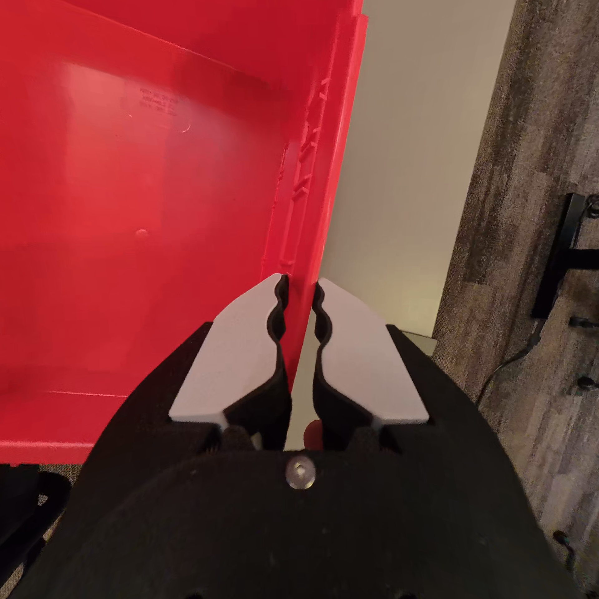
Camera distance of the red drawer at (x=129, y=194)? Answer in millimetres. Roughly 178 mm from the viewpoint.
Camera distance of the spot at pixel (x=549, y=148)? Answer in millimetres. Roughly 1046 mm from the viewpoint.
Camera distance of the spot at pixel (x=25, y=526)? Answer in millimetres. Roughly 375 mm from the viewpoint.
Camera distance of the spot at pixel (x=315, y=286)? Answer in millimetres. Roughly 125 mm from the viewpoint.
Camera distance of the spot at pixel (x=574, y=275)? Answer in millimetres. Roughly 1208 mm from the viewpoint.
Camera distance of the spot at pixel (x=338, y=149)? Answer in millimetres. Roughly 118 mm from the viewpoint.
